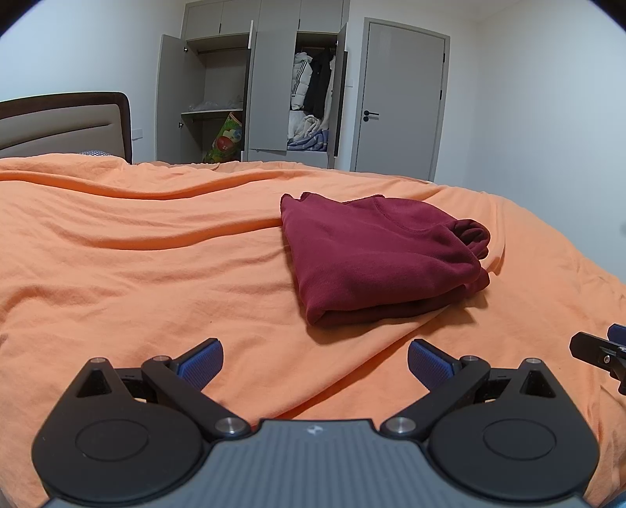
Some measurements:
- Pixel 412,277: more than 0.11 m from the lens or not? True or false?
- true
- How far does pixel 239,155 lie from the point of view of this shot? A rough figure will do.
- 2.8 m
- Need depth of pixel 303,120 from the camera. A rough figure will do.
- 2.7 m
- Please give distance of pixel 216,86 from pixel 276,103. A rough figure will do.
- 1.1 m
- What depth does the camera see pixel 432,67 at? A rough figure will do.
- 2.3 m
